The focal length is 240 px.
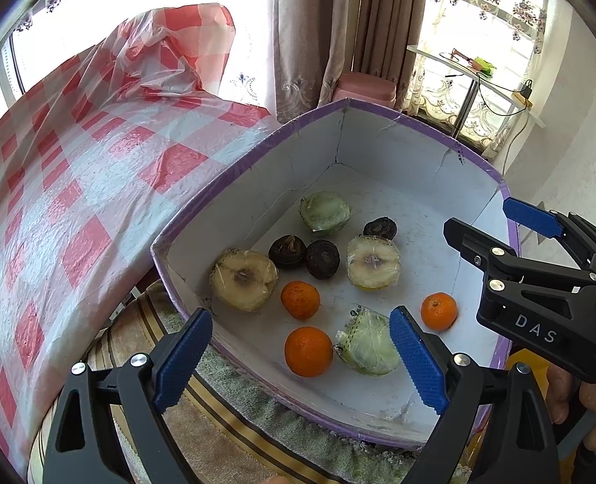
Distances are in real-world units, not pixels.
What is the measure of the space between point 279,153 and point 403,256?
0.622ft

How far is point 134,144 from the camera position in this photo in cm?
22.2

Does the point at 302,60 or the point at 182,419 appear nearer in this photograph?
the point at 182,419

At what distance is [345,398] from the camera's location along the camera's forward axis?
188 millimetres

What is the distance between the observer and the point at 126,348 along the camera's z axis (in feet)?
0.387

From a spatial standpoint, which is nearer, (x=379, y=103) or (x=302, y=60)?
(x=302, y=60)

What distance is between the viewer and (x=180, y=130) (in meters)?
0.230

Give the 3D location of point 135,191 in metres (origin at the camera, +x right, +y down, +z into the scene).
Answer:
(-0.147, -0.046, 0.178)

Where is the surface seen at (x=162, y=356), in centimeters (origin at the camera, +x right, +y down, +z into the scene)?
(-4.8, 4.0, 6.8)

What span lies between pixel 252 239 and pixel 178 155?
0.125 metres

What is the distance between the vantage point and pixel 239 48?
740mm

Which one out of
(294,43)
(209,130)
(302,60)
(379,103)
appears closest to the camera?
(209,130)

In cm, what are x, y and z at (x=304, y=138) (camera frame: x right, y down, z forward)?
(0.7, -11.9, 25.9)

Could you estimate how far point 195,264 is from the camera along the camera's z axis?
195 mm

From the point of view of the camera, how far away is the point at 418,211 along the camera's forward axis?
1.045 feet

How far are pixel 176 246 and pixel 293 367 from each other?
0.444ft

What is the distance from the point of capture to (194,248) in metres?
0.186

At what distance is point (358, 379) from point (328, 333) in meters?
0.056

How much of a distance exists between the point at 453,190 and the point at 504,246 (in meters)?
0.237

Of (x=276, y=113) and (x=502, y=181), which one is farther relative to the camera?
(x=276, y=113)

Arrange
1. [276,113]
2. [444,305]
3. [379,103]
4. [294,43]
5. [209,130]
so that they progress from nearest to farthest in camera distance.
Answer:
[444,305] < [209,130] < [294,43] < [379,103] < [276,113]

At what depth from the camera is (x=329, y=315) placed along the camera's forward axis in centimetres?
23.6

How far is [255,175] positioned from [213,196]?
0.054 meters
